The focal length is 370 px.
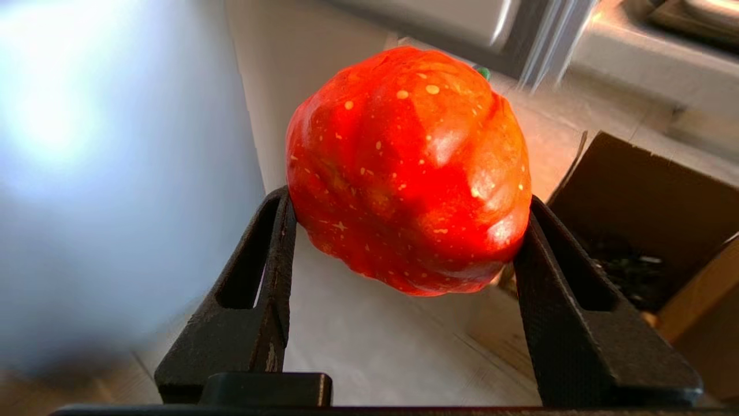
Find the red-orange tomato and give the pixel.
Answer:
[407, 168]

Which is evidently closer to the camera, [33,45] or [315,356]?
[33,45]

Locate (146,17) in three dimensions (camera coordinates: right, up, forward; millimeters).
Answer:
(-338, 288, 554)

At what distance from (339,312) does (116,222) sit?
0.59m

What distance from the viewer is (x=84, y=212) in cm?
63.4

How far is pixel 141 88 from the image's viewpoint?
59.9cm

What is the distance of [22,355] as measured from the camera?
68.8 cm

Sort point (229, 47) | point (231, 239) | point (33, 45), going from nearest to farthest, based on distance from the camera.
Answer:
point (33, 45), point (229, 47), point (231, 239)

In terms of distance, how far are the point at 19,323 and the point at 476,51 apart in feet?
2.79

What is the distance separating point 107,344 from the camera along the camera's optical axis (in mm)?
823

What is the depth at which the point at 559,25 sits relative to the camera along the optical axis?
305mm

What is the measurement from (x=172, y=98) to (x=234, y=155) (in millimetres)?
193

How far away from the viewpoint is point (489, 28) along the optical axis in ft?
1.07

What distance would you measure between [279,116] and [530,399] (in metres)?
0.94

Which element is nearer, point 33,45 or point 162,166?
point 33,45

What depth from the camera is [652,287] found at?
102.0cm

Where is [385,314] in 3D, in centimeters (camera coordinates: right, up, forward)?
(4.0, -29.7, 105.7)

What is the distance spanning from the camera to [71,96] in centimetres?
53.4
